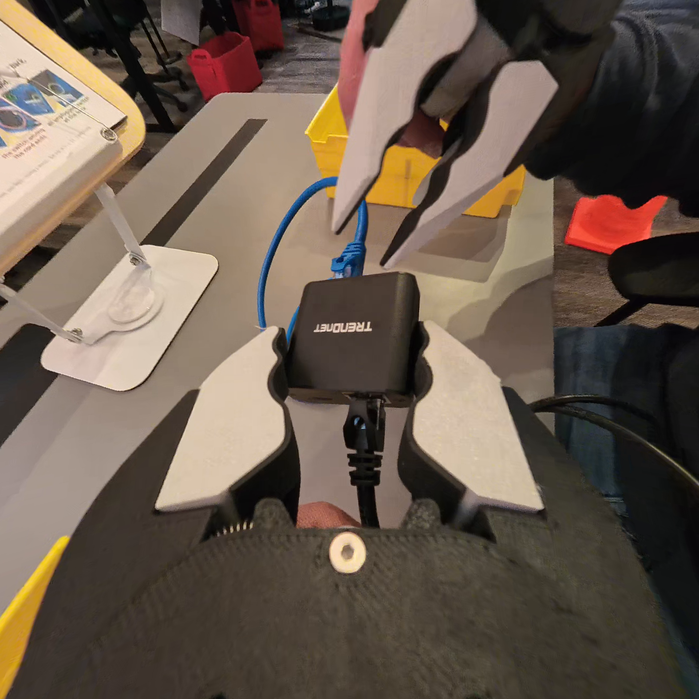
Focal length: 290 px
### Tell me the distance between the small black switch at (354, 333) and the yellow bin at (397, 170). Use cm.
38.2 cm

### Tell me the distance between the grey table at (227, 189) and point (653, 689). Use cm.
65.2 cm

### Tell me the distance between point (589, 48) and point (154, 369). Use cm.
44.7 cm

